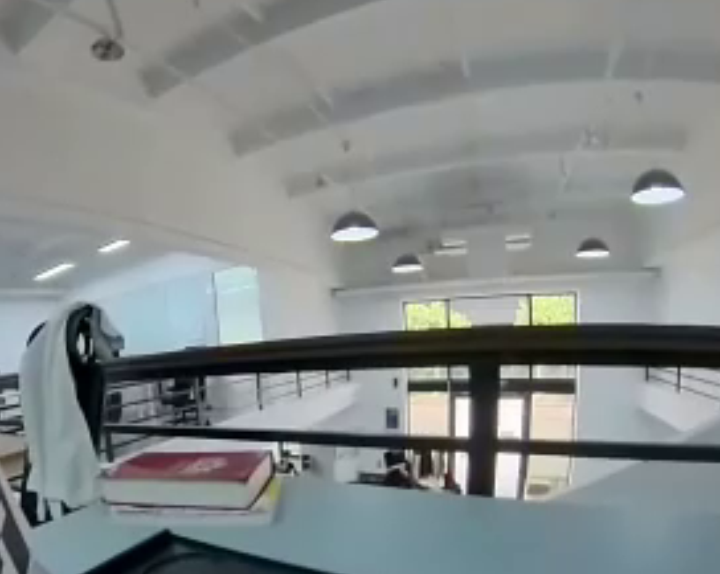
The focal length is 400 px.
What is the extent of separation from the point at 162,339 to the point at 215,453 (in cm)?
531.7

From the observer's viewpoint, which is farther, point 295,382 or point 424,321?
point 424,321

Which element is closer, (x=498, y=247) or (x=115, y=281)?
(x=115, y=281)

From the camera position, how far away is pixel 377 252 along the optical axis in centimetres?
684.1

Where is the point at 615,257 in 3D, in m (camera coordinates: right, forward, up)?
(4.011, 6.248, 0.645)

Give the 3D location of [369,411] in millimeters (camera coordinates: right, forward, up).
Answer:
(213, 7172, -2245)

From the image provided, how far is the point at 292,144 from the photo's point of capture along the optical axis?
5.008 m

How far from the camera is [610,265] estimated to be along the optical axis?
20.605 feet

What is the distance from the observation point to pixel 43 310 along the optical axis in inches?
196.05

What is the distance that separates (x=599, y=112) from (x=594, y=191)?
1496mm

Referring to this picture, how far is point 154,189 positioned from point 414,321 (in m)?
4.504

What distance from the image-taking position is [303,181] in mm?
5779

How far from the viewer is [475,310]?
6743mm

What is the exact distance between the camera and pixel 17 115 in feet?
8.549

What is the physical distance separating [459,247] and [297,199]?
259.6 cm

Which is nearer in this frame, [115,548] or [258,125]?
[115,548]

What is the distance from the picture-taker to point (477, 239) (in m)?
6.556
